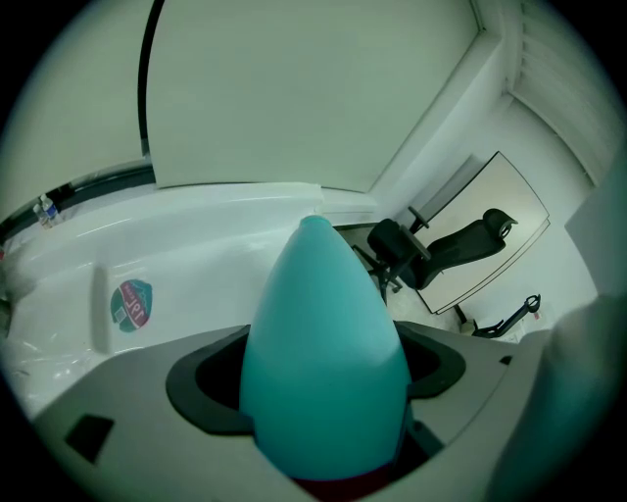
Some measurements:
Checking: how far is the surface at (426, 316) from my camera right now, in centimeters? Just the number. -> 142.6
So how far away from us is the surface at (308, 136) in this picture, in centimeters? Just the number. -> 76.9
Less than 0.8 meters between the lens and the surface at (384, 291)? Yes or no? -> no
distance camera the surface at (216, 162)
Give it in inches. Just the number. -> 25.2
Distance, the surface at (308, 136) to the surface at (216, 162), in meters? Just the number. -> 0.552
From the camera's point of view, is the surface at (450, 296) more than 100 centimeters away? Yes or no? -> yes
